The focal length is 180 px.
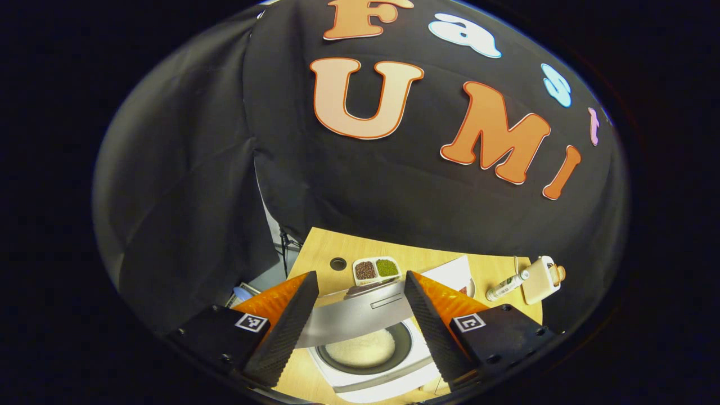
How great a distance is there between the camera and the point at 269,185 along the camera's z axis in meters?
0.743

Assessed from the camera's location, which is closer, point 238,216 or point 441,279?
point 441,279

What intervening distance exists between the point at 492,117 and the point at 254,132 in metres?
0.830

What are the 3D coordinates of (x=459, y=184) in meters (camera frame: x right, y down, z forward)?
(0.333, -0.079, 0.530)

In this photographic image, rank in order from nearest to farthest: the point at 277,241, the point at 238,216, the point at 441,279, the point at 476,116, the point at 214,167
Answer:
the point at 441,279 < the point at 476,116 < the point at 214,167 < the point at 238,216 < the point at 277,241

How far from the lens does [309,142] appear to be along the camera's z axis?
1.865 ft

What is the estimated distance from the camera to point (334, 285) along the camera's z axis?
19.02 inches

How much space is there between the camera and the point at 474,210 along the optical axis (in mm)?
577

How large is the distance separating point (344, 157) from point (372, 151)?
0.318 feet

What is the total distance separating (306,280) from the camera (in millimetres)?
128

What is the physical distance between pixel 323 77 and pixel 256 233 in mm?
832

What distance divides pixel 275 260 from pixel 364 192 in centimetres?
91.8

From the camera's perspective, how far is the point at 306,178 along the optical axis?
2.241ft

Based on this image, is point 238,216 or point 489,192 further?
point 238,216

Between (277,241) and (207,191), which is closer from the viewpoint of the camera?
(207,191)

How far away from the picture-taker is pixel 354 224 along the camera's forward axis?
761 millimetres

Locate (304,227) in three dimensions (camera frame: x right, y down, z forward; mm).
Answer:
(-283, 128, 896)

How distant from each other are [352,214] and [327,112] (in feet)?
1.472

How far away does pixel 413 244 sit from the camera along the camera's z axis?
759 millimetres

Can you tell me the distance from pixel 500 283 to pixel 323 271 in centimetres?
64.2

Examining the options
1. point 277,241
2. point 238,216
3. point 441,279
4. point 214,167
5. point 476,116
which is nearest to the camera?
point 441,279

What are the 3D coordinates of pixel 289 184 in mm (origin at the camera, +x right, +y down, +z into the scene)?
(-298, -105, 724)

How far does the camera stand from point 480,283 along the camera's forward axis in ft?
1.735
